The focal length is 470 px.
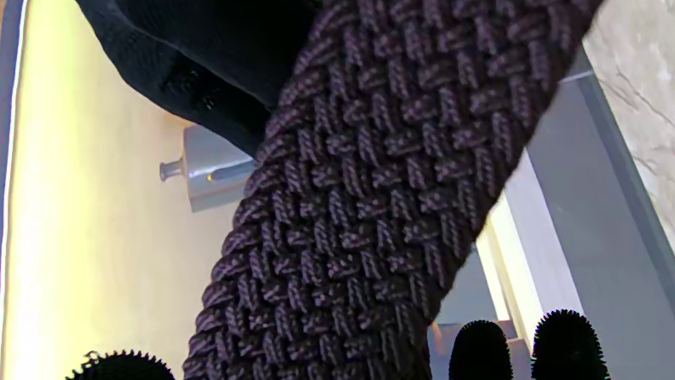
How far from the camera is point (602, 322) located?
361 millimetres

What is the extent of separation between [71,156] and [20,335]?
0.198m

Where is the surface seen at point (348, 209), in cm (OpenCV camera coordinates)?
(0.2, 0.3, 6.7)

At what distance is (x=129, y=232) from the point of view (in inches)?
19.51

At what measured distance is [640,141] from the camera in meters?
0.370

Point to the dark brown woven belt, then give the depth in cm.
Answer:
[368, 182], 6.6 cm

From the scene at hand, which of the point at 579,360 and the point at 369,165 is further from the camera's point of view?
the point at 579,360

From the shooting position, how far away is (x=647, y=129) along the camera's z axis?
1.157 feet

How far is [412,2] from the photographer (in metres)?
0.062

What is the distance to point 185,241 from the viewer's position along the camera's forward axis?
1.563 feet

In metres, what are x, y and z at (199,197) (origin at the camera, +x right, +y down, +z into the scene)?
(-0.140, 0.009, 0.491)

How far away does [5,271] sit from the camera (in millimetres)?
518

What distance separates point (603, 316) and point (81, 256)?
1.657ft

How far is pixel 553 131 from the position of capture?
0.429m

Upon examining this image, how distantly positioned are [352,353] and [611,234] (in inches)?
15.34

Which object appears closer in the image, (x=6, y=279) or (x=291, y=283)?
(x=291, y=283)

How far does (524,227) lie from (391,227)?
1.222ft

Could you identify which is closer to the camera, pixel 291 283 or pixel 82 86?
pixel 291 283
